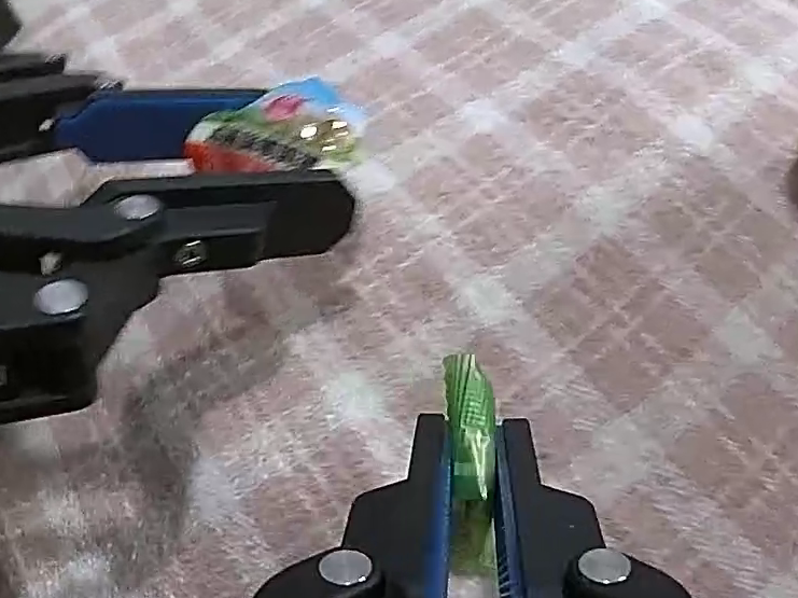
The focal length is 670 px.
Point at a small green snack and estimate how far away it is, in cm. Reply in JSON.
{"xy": [467, 387], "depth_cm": 12.9}
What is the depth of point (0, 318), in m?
0.07
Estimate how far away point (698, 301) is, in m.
0.15
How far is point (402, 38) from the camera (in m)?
0.22
